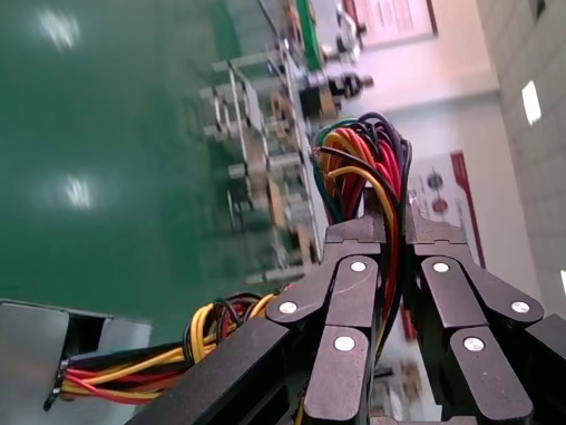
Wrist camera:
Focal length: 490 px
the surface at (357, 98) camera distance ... 7.183 m.
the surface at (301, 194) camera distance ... 4.168 m.
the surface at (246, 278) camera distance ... 4.081 m.
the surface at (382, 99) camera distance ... 7.128 m.
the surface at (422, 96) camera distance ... 6.989 m.
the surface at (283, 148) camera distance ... 4.248 m.
